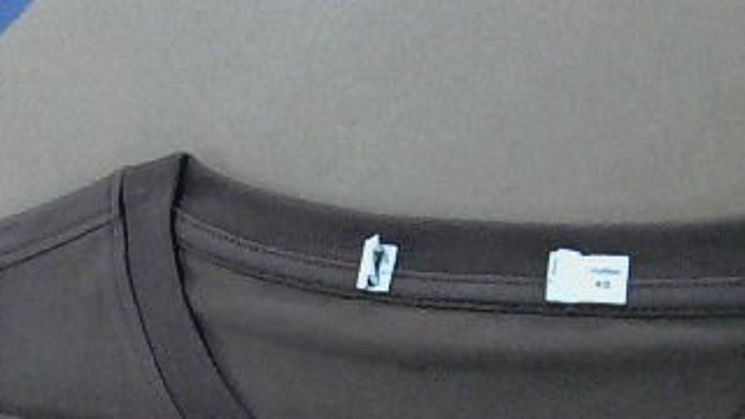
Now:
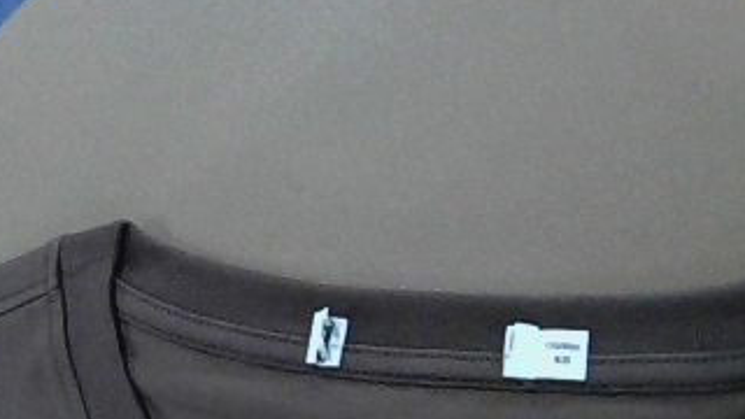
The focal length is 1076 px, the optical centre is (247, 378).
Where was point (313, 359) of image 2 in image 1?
[363, 284]
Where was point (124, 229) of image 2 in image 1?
[184, 160]
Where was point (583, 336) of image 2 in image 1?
[623, 261]
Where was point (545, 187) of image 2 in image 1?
[590, 119]
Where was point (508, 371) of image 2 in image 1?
[551, 295]
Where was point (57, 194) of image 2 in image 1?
[119, 128]
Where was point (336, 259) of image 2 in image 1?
[386, 189]
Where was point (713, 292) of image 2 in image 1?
out of view
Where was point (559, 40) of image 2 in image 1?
out of view
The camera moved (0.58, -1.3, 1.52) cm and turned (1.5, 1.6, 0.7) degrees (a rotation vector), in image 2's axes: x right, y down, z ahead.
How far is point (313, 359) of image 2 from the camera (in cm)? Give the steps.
Match in image 1: (363, 284)
Lens distortion: small
Corrected for the turn = (363, 284) rotated by (-1.5, -1.6, -0.7) degrees = (332, 311)
Parallax in y = 311 - 359 = -48 px
Pixels from centre = 311 - 378 = -67 px
Depth = (focal length * move down - pixels from centre * move ahead) / parallax = (1076 * (-1.3) - (-67) * 1.52) / (-48) = (-1398.8 - (-101.84)) / (-48) = -1296.96 / (-48) = 27.0 cm
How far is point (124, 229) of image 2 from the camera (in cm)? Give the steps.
Match in image 1: (184, 160)
Lens distortion: small
Corrected for the turn = (184, 160) rotated by (-1.5, -1.6, -0.7) degrees = (152, 190)
Parallax in y = 190 - 229 = -39 px
Pixels from centre = 190 - 378 = -188 px
Depth = (focal length * move down - pixels from centre * move ahead) / parallax = (1076 * (-1.3) - (-188) * 1.52) / (-39) = (-1398.8 - (-285.76)) / (-39) = -1113.04 / (-39) = 28.5 cm
